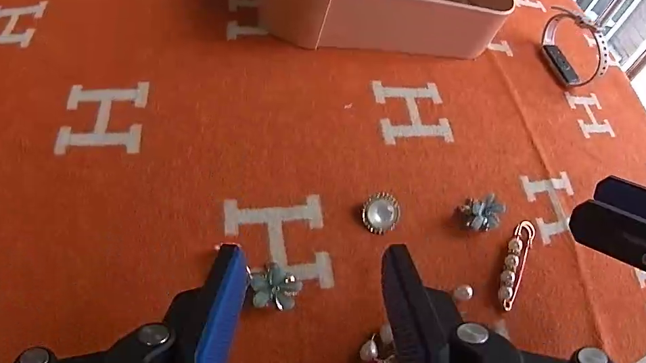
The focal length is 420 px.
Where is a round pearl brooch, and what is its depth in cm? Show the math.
Position in the image: (381, 214)
Edges: (365, 228), (395, 198)
Size in pixels = sqrt((395 - 365)^2 + (228 - 198)^2) = 42 px
Physical size ≈ 2.1 cm
Depth = focal length * physical size / size in pixels = 420 * 2.1 / 42 = 21.0 cm
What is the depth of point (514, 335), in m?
0.18
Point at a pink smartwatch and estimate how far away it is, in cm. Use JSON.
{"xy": [573, 49], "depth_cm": 33.8}
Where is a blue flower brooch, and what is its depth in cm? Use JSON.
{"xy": [274, 286], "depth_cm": 16.2}
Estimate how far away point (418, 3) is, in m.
0.23
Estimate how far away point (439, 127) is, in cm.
24.1
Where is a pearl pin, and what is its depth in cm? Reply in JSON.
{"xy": [513, 263], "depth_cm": 19.5}
